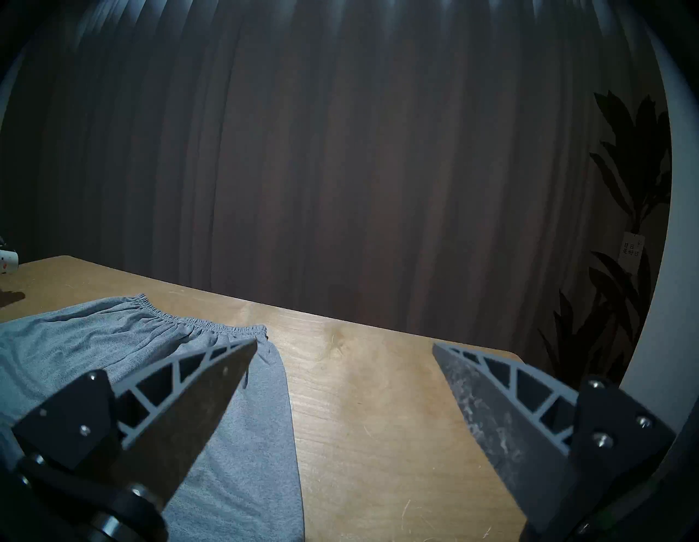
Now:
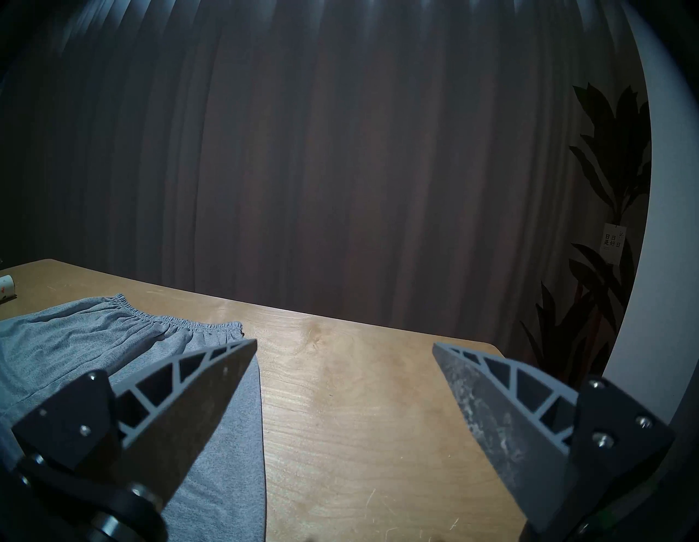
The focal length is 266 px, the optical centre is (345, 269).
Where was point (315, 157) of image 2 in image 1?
[333, 159]
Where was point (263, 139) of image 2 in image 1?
[281, 140]
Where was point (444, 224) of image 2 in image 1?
[462, 229]
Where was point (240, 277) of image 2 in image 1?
[256, 277]
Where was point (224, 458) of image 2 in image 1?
[258, 468]
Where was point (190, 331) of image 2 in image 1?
[215, 334]
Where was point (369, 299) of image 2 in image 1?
[384, 302]
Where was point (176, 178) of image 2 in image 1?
[195, 177]
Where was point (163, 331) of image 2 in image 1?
[187, 334]
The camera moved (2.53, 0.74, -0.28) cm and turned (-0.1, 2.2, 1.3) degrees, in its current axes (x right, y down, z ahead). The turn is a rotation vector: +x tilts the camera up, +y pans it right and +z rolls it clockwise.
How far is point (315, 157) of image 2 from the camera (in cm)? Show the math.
In image 1: (333, 159)
Lens distortion: small
Corrected for the turn = (333, 159) rotated by (0.1, -2.2, -1.3) degrees = (320, 159)
Shift in x = 320 - 315 = 5 px, too small to triangulate
Depth: about 108.6 cm
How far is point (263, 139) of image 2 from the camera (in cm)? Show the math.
In image 1: (281, 140)
Lens distortion: small
Corrected for the turn = (281, 140) rotated by (0.1, -2.2, -1.3) degrees = (267, 140)
Shift in x = 267 - 263 = 4 px, too small to triangulate
Depth: about 109.6 cm
